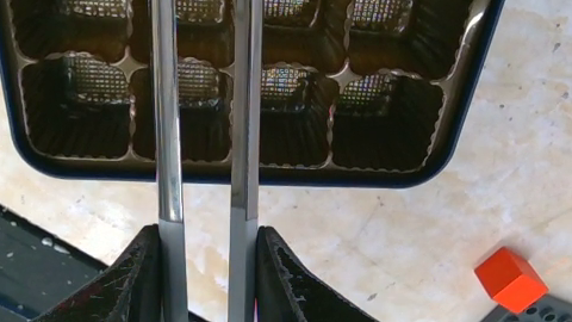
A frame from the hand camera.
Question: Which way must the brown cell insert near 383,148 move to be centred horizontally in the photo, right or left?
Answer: left

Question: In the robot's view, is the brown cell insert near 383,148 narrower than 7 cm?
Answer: yes

